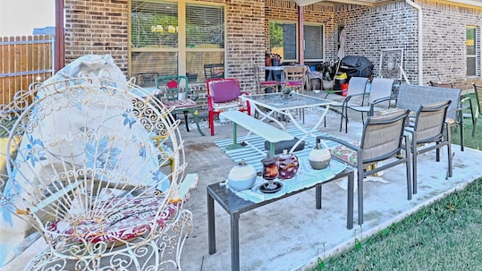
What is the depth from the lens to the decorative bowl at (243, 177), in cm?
200.6
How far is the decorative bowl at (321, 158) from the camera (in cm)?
235.7
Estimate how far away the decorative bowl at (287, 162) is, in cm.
218.9
